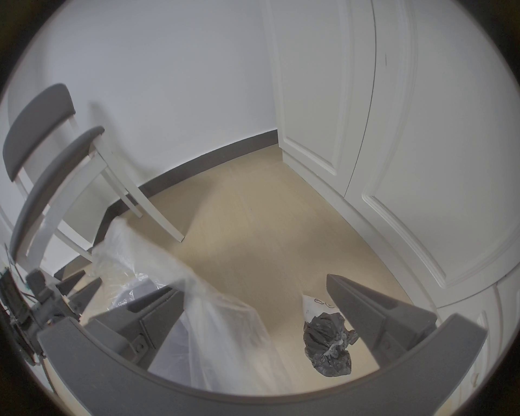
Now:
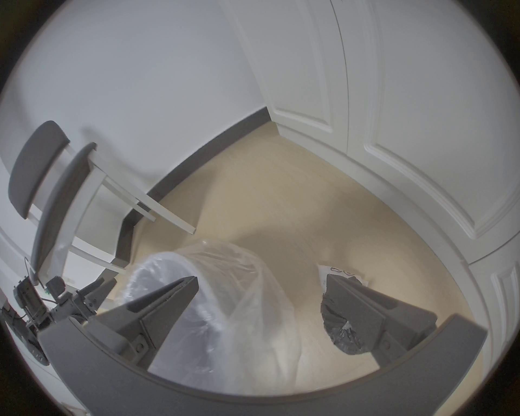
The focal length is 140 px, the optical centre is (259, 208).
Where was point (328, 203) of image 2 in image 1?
[318, 238]
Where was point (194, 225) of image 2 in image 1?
[183, 233]
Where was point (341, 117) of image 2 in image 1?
[347, 165]
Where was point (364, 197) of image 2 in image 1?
[351, 237]
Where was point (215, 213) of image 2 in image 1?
[207, 225]
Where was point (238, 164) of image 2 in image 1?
[238, 181]
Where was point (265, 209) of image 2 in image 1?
[258, 232]
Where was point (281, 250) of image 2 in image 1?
[269, 275]
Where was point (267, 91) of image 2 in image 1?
[282, 119]
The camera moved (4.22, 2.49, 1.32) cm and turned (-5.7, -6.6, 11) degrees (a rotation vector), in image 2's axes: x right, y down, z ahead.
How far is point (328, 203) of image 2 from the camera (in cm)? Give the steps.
In image 1: (318, 238)
Lens distortion: small
Corrected for the turn = (318, 238) rotated by (5.7, 6.6, -11) degrees = (341, 211)
Parallax in x = 341 - 328 = 13 px
Pixels from centre = 341 - 259 = 82 px
Depth = (focal length * move right - pixels from centre * move ahead) / parallax = (140 * 4.22 - 82 * 1.32) / 13 = (590.8 - 108.24) / 13 = 482.56 / 13 = 37.1 cm
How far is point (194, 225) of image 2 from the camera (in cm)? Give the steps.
In image 1: (183, 233)
Lens distortion: too large to triangulate
Depth: about 52.5 cm
